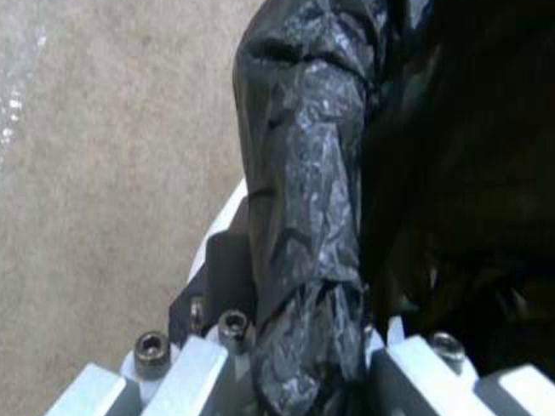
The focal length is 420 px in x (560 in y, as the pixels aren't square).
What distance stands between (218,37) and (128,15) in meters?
0.128

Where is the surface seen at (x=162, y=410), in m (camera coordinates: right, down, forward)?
(-0.021, 0.027, 0.072)

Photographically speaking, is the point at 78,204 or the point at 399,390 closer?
the point at 399,390

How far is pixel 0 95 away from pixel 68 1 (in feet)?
0.474

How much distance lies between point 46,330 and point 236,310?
1.141ft

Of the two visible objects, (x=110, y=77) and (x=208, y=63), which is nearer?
(x=110, y=77)

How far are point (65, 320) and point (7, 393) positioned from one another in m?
0.069

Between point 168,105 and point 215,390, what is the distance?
0.484 m

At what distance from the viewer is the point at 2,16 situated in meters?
0.485

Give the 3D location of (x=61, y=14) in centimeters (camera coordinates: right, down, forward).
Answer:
(-28.1, -19.0, 51.9)

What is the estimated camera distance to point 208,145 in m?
0.531

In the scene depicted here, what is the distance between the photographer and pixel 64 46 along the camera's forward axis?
0.503 m

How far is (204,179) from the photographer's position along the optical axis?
0.509m

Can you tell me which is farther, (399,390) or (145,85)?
(145,85)

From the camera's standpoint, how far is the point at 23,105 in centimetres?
45.2

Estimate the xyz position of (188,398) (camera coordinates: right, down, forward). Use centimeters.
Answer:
(-1.6, 2.7, 7.5)

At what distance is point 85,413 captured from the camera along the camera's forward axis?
0.071 m

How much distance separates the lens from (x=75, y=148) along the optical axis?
0.458m

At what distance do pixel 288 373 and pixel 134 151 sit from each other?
0.445 meters

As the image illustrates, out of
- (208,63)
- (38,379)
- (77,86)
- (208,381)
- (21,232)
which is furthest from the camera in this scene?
(208,63)

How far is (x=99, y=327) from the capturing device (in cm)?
39.8

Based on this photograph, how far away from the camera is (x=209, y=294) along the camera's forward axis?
0.115m

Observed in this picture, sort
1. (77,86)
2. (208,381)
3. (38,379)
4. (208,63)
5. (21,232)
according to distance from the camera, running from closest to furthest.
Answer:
(208,381) → (38,379) → (21,232) → (77,86) → (208,63)
